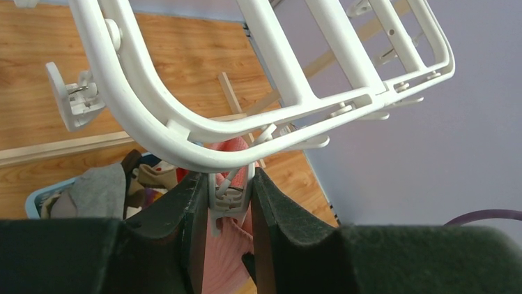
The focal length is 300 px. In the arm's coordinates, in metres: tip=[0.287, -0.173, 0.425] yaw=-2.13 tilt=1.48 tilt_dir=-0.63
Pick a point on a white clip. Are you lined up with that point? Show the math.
White clip: pixel (231, 197)
Spot straight below the gripper: (230, 171)
Gap right in the picture ≈ -0.005 m
Gap up in the picture ≈ -0.017 m
Picture right, in the arm's axes = (cos(yaw), sin(yaw)) = (cos(-2.13), sin(-2.13)) = (-0.531, -0.848)
Picture up, in the arm's axes = (-sin(yaw), cos(yaw)) = (0.848, -0.531)
Move = gap right × picture right + gap up × picture up = -0.005 × (-0.531, -0.848) + (-0.017) × (0.848, -0.531) = (-0.012, 0.013) m
Goal = tip + move = (0.287, -0.173) + (-0.012, 0.013) = (0.275, -0.160) m
Distance to move = √((-0.012)² + 0.013²) = 0.018 m
Lined up (within 0.02 m)? 0.018 < 0.02, so yes
